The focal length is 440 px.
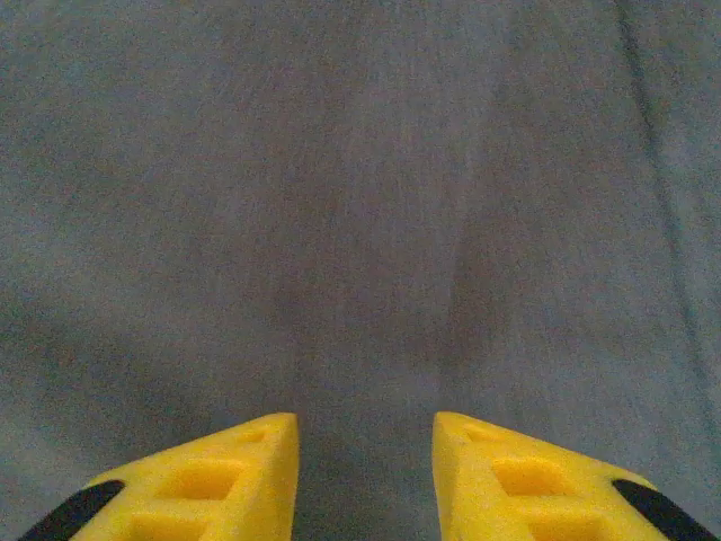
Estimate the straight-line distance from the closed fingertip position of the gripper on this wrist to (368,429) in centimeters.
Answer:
1.1

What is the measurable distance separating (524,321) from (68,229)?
0.107 meters

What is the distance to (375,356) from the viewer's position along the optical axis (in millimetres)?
101

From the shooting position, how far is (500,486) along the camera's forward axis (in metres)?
0.062

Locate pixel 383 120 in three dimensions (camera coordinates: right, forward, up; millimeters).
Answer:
(4, 93, 31)

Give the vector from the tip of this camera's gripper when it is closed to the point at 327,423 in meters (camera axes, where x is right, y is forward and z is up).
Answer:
(-0.009, 0.011, -0.002)

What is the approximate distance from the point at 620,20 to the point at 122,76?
0.344ft

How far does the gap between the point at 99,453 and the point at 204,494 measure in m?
0.057

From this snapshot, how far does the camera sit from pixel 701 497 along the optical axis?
100 mm

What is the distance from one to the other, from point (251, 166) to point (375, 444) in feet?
0.230

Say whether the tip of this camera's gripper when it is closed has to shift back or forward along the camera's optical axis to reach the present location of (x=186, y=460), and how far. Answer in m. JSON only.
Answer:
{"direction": "back", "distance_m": 0.023}

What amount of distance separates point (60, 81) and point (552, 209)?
0.367ft

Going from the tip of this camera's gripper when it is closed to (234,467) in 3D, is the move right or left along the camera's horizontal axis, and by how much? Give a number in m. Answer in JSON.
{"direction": "left", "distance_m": 0.021}

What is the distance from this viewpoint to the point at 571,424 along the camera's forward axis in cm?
10.0

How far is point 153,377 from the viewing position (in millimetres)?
106

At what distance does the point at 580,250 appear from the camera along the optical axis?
0.094 meters

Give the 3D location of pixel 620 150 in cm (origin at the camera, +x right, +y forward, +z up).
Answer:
(5.3, 9.0, 2.4)

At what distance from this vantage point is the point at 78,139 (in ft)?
0.325

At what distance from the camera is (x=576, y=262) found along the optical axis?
0.094m

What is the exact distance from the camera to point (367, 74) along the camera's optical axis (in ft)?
0.302

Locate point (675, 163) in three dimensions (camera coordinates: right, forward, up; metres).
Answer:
(0.064, 0.090, 0.021)

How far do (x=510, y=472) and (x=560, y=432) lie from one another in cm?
3.7
